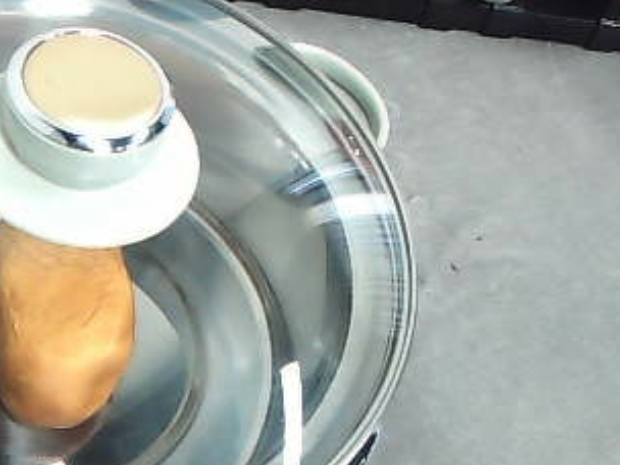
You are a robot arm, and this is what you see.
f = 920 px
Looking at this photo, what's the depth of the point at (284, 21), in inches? ~24.0 inches
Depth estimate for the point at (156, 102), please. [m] ~0.262 meters
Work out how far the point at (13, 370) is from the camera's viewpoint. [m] ~0.316 meters
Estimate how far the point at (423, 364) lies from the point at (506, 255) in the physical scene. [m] ~0.101 meters
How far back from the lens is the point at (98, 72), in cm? ~26.2 centimeters
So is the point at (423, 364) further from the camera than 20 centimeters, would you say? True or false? True
